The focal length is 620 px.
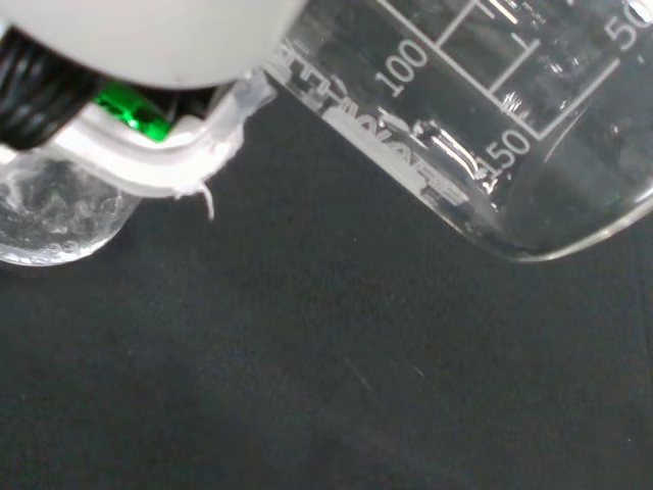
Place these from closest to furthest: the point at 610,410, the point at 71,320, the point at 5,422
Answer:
the point at 5,422 → the point at 71,320 → the point at 610,410

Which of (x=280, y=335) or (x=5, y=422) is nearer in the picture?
(x=5, y=422)

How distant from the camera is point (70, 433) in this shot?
0.187m

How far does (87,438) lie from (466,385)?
172 mm

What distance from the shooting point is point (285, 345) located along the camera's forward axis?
244 mm

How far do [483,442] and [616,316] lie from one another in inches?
6.54

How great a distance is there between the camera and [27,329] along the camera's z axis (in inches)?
7.57

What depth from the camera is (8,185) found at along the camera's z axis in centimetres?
20.0

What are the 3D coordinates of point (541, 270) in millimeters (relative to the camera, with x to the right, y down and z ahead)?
(126, 14, 371)

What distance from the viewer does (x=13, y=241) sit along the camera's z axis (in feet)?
0.652

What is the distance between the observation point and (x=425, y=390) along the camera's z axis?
27.7 centimetres

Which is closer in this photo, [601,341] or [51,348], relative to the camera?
[51,348]

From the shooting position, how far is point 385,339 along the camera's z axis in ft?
0.904

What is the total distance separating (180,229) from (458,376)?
14.6 centimetres

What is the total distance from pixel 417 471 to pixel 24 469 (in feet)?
0.485

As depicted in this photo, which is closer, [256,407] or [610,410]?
[256,407]

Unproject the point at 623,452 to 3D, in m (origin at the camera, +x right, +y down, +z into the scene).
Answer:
(0.160, 0.113, 0.342)

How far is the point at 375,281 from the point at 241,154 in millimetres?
84

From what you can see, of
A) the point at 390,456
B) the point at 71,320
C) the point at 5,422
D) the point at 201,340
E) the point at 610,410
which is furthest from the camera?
the point at 610,410

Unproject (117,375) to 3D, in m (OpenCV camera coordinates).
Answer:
(-0.068, 0.042, 0.202)

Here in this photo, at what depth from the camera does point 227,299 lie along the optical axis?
237 mm

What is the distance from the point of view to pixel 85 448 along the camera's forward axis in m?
0.188

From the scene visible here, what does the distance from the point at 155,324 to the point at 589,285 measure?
0.938 feet
